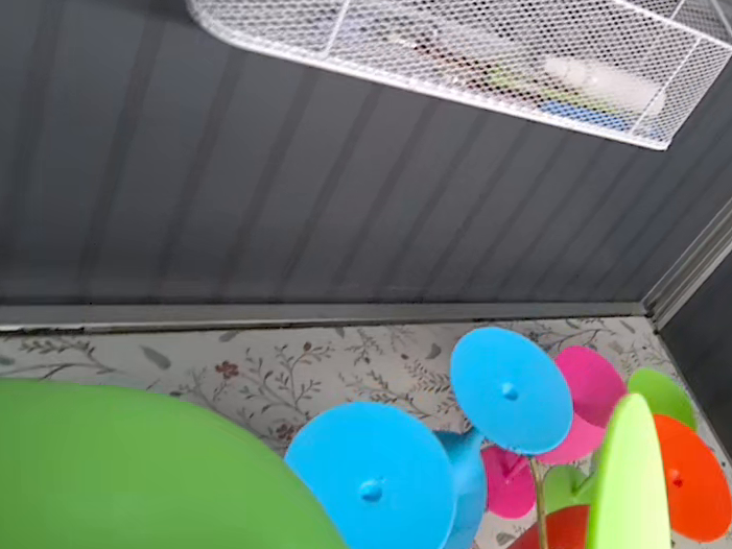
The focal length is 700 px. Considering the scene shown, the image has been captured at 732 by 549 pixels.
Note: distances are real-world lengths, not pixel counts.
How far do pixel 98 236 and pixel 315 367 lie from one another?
216 millimetres

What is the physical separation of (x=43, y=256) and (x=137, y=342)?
97 mm

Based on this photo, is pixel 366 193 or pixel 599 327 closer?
pixel 366 193

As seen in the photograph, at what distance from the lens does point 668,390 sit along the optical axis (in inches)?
26.18

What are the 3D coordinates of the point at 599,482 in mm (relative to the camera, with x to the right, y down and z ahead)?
(35, 29, 101)

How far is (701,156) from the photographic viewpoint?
816 mm

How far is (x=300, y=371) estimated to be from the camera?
29.07 inches

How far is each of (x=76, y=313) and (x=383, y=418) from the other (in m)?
0.44

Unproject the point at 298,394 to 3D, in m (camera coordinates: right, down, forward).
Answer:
(-0.053, 0.104, 0.721)

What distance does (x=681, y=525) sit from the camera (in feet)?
1.20

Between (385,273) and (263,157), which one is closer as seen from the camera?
(263,157)

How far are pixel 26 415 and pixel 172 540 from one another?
0.04 meters

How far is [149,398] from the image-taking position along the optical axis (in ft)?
0.55

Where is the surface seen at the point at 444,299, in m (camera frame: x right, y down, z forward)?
(0.104, 0.029, 0.900)

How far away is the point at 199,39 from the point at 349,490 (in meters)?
0.36

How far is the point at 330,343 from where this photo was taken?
2.525 ft

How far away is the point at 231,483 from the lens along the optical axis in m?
0.15

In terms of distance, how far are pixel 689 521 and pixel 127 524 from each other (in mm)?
324

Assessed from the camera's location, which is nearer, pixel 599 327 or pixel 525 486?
pixel 525 486

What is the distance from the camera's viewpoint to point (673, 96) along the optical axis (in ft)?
1.82

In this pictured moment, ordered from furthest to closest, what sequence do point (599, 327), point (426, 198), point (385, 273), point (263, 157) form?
point (599, 327) > point (385, 273) > point (426, 198) > point (263, 157)

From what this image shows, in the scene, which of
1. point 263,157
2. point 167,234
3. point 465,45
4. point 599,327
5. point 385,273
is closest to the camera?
point 465,45

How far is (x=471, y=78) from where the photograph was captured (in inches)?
18.48
